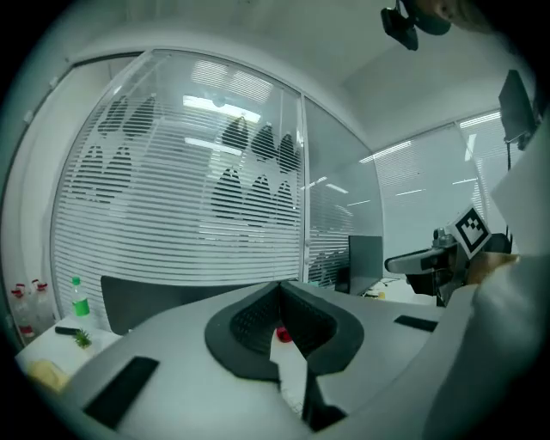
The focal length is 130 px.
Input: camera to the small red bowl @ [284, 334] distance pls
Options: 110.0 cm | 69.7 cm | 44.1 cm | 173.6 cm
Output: 44.1 cm
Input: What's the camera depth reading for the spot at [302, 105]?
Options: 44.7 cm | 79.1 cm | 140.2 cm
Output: 79.1 cm
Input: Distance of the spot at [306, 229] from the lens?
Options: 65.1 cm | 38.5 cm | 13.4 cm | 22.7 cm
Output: 65.1 cm
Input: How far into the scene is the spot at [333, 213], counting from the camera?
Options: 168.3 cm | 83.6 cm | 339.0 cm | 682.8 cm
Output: 83.6 cm
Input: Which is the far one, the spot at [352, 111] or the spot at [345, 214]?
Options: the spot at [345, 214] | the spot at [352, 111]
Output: the spot at [352, 111]
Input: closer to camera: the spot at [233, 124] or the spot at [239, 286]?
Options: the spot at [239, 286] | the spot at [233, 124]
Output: the spot at [239, 286]
